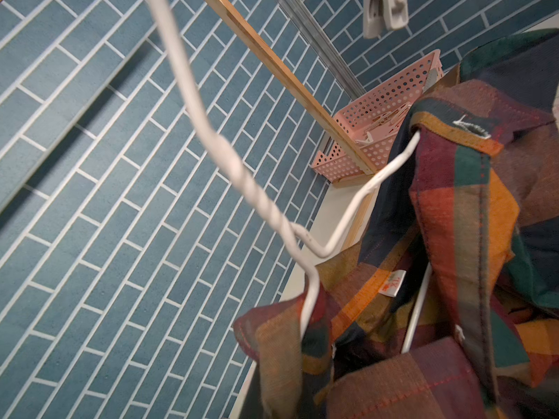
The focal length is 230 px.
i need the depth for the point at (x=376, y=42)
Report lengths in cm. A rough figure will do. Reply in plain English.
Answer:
The point at (x=376, y=42) appears at a camera distance of 64 cm.
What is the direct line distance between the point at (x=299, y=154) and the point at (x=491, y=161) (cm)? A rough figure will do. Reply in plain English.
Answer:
Going straight from the point at (x=299, y=154) to the point at (x=491, y=161) covers 56 cm.
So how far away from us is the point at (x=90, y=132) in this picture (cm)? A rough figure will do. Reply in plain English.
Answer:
In this image, the depth of the point at (x=90, y=132) is roughly 43 cm.
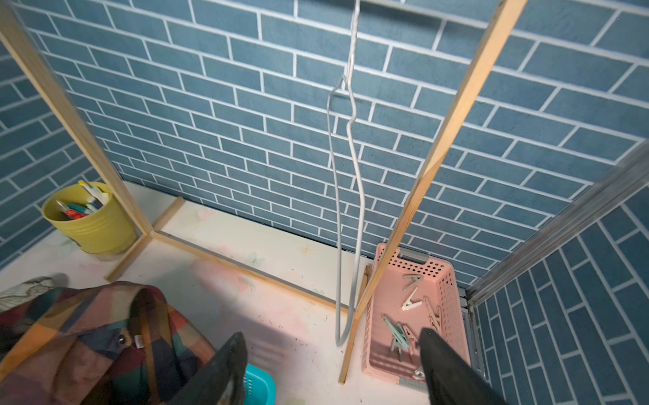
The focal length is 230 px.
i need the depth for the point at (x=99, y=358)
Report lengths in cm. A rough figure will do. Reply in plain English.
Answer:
The point at (x=99, y=358) appears at a camera distance of 32 cm.
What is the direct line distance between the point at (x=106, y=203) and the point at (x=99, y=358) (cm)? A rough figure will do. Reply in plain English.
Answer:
Going straight from the point at (x=106, y=203) to the point at (x=99, y=358) covers 32 cm.
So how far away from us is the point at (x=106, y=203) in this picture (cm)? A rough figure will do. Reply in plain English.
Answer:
In this image, the depth of the point at (x=106, y=203) is roughly 51 cm.
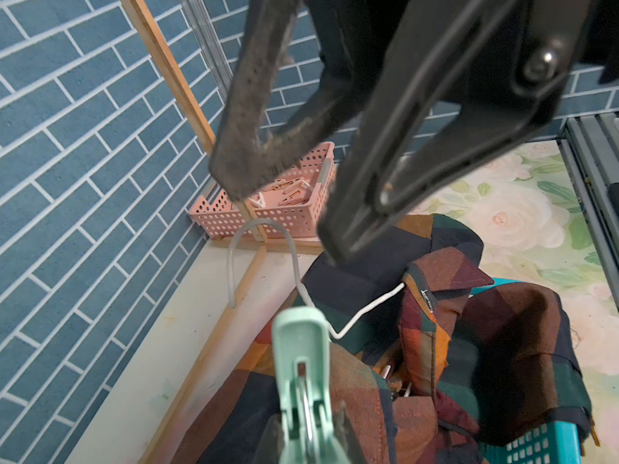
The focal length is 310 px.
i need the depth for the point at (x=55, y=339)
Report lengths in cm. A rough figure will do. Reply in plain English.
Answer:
The point at (x=55, y=339) appears at a camera distance of 44 cm.
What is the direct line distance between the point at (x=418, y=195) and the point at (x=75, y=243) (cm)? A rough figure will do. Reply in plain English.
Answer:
Going straight from the point at (x=418, y=195) to the point at (x=75, y=243) covers 55 cm.
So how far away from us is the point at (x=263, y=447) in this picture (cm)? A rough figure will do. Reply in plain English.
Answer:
In this image, the depth of the point at (x=263, y=447) is roughly 7 cm.
